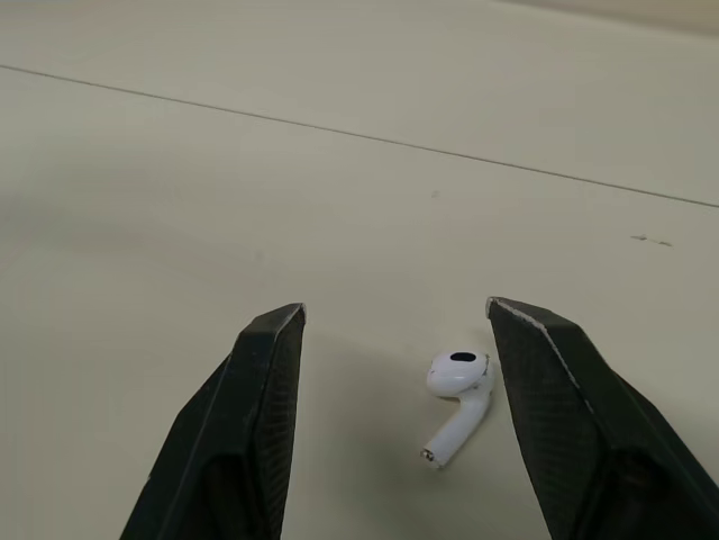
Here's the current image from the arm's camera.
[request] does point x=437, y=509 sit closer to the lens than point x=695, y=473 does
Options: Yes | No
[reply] No
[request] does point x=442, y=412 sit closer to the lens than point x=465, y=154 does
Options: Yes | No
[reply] Yes
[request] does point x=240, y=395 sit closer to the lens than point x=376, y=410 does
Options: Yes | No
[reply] Yes
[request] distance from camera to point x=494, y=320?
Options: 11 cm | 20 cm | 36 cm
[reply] 11 cm
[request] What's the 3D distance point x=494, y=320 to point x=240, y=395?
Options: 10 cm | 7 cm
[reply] 7 cm
